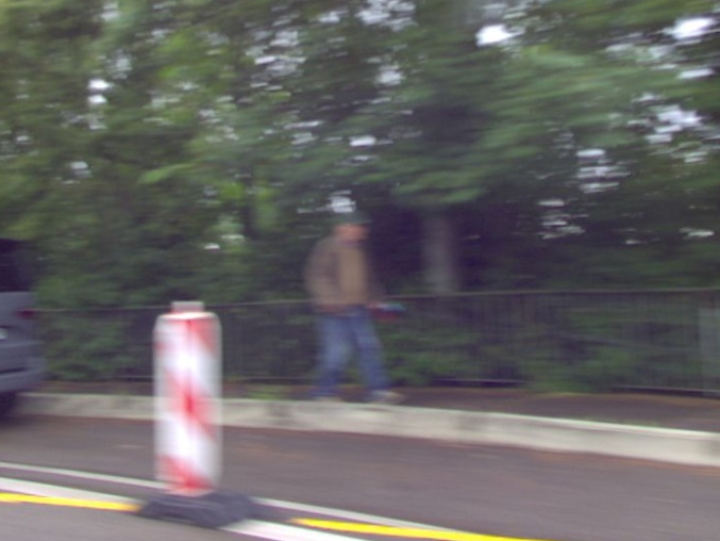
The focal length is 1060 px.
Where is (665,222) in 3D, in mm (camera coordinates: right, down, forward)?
(2938, -459, 10428)

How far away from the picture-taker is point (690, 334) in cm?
1002

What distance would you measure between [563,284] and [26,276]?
557 centimetres

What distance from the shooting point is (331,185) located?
10.8m

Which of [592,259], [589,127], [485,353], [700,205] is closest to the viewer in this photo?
[589,127]

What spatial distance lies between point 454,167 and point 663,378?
2.79 m

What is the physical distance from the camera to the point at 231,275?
44.6ft

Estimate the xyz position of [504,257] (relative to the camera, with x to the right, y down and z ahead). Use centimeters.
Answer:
(164, -15, 1223)

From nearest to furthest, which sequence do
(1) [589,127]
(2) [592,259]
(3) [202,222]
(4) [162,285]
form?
(1) [589,127], (2) [592,259], (4) [162,285], (3) [202,222]

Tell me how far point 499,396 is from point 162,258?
539cm

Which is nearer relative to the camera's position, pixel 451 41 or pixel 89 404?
pixel 451 41

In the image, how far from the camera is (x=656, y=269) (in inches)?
405

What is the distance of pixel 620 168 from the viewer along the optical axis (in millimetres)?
10444

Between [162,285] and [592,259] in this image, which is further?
[162,285]

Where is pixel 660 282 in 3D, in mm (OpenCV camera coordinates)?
(2790, 108, 10077)

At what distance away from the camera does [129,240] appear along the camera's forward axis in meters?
14.8

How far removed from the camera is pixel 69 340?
1429 cm

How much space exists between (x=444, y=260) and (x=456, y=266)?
0.16 m

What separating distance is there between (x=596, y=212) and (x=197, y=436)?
4296 mm

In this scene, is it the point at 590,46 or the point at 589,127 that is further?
the point at 590,46

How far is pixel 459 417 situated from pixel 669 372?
7.16 feet

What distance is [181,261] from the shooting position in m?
14.4

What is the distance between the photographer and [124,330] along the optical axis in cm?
1441
